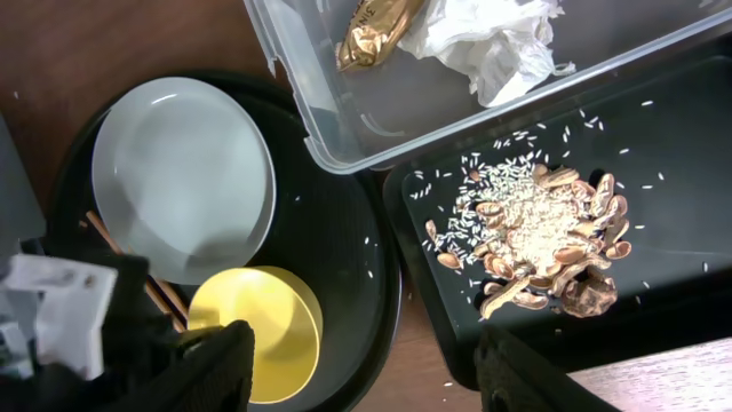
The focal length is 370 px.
The direct distance between the spot at pixel x=368, y=335 and the gold wrapper near x=378, y=28 works out to 0.26m.
Measured from the camera, the spot at pixel x=150, y=28 is 0.35m away.
The gold wrapper near x=378, y=28 lies at roughly 0.28m from the camera.
The segment joining the spot at pixel x=150, y=28 and the spot at pixel x=119, y=355 has a length of 0.29m.
Going straight from the spot at pixel x=715, y=373 to the spot at pixel x=238, y=93 covers 0.44m.
As the crow flies, the spot at pixel x=525, y=288 to the spot at pixel x=677, y=184 is 0.13m.
The estimated depth of the spot at pixel x=368, y=335 from the camera is 0.33m.
